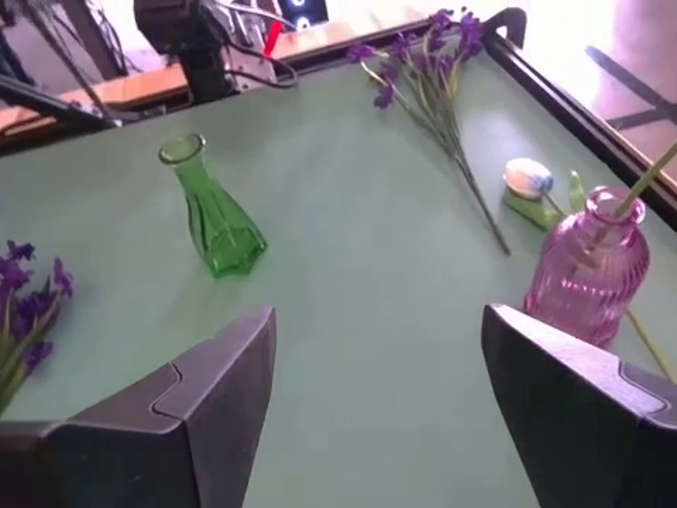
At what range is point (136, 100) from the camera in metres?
0.65

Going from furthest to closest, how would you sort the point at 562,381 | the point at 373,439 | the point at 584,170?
the point at 584,170, the point at 373,439, the point at 562,381

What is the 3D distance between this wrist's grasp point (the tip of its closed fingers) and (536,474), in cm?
4.2

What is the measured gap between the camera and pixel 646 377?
0.224ft

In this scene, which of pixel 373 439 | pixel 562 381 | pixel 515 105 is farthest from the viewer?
pixel 515 105

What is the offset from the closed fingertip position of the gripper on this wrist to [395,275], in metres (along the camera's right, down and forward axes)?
(0.037, 0.001, 0.289)

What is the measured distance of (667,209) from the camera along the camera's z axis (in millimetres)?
382

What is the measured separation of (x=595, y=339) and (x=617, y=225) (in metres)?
0.10

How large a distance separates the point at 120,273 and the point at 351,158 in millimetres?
263

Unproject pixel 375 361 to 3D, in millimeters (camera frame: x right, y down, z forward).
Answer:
(29, 82, 351)

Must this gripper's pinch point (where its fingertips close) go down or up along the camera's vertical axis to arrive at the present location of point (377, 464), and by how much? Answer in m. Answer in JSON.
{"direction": "down", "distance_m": 0.123}

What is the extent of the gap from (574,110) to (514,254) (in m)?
0.20

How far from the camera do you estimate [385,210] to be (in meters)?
0.45

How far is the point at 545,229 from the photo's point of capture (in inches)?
15.78

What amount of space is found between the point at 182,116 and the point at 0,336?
1.109 ft

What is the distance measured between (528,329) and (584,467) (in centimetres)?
2.6

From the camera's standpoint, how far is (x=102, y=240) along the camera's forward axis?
0.48m

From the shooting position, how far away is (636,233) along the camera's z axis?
0.855 feet

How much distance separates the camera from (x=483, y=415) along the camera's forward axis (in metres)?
0.32

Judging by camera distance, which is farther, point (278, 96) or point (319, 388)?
point (278, 96)

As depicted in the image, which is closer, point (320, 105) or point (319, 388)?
point (319, 388)

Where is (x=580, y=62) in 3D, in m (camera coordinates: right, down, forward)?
(1.087, -0.858, 2.011)

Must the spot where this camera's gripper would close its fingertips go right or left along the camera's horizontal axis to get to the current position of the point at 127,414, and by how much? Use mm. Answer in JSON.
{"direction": "left", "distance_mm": 40}

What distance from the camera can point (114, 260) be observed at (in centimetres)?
46.2

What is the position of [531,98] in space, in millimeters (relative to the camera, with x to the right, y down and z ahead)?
(222, -180, 520)

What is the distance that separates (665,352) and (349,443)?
233mm

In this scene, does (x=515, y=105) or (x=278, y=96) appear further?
(x=278, y=96)
